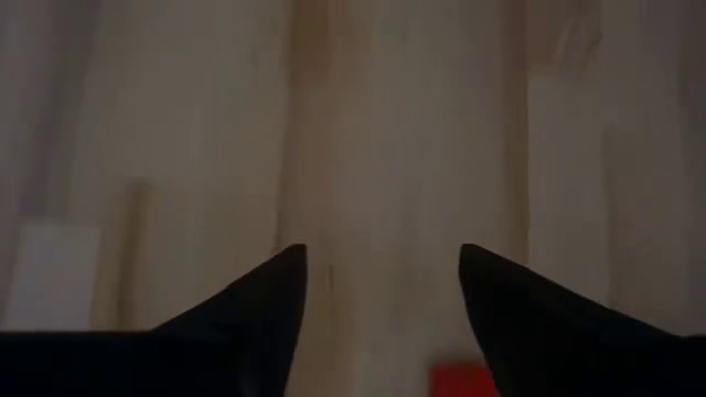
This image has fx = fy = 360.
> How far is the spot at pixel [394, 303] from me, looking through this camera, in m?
The spot at pixel [394, 303] sits about 0.192 meters away.
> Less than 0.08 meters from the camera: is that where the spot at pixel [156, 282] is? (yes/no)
No.
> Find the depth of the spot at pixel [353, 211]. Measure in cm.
Depth: 19.7 centimeters.
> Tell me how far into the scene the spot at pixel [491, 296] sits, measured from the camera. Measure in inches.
It's roughly 3.4 inches from the lens.
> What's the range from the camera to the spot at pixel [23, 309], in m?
Somewhere near 0.183 meters.
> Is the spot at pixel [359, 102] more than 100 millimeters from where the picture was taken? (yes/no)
Yes.
